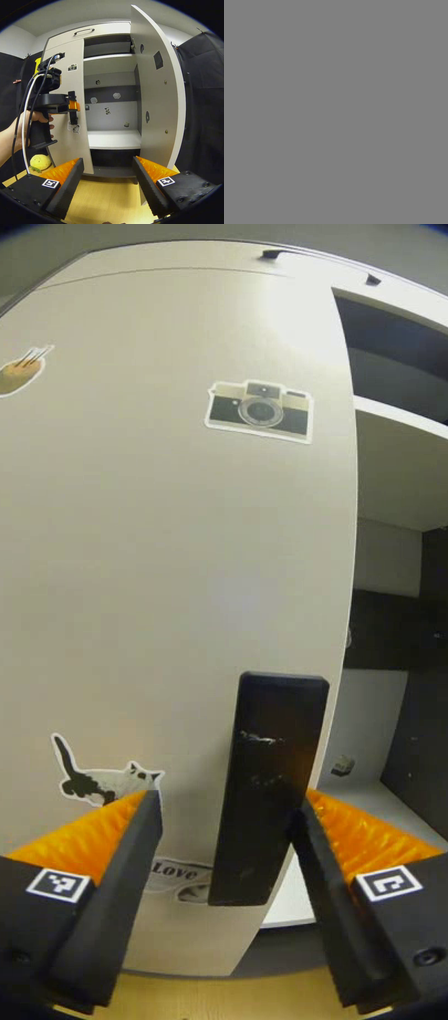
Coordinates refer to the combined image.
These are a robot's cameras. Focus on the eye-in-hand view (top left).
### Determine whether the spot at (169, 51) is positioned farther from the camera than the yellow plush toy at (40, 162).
Nope.

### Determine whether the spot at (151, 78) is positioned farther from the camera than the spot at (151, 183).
Yep.

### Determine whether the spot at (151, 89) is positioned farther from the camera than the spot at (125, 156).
Nope.

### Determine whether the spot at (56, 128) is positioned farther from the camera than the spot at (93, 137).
Nope.

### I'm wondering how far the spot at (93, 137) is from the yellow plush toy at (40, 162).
50.2 centimetres.

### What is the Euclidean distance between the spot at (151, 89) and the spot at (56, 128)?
40.0 centimetres.

